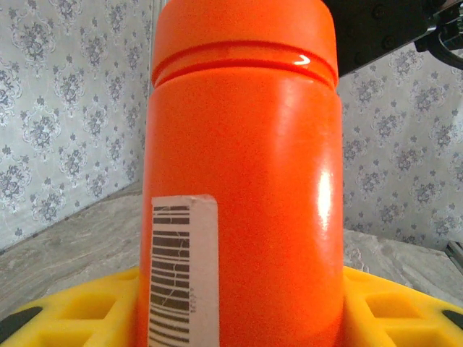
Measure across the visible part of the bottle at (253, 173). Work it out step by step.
Physical size ~ 4.6 cm
Endpoints: (144, 173), (342, 173)
Size in pixels = 342 - 144 = 198 px
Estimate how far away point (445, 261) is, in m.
0.546
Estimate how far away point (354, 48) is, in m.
0.146
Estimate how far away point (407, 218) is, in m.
0.644
